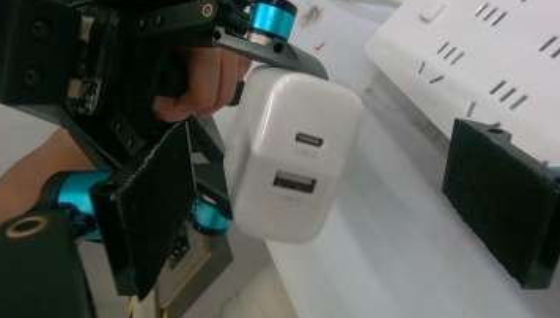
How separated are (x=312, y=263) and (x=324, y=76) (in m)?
0.146

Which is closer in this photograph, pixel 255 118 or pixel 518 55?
pixel 255 118

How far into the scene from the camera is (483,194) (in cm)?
9.0

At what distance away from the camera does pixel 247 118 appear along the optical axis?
0.104 m

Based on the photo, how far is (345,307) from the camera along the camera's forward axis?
0.201m

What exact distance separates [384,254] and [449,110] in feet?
0.286

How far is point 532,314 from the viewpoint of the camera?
0.136 meters

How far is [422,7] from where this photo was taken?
0.203 metres

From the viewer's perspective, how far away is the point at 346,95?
0.302ft

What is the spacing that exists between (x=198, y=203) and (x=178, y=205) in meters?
0.040

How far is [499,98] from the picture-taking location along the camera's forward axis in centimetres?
14.9

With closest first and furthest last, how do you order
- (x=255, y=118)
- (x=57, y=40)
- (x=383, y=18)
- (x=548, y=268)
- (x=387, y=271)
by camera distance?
(x=548, y=268)
(x=255, y=118)
(x=57, y=40)
(x=387, y=271)
(x=383, y=18)

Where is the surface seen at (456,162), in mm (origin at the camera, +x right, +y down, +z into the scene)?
(54, 1, 102)

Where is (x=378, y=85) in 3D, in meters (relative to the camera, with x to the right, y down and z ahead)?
(0.072, -0.054, 0.248)

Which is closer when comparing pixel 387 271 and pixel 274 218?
pixel 274 218

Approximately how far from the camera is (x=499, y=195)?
8.3 cm

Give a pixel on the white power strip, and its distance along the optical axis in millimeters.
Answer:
[527, 41], 148 millimeters

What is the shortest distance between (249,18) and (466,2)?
0.126 meters
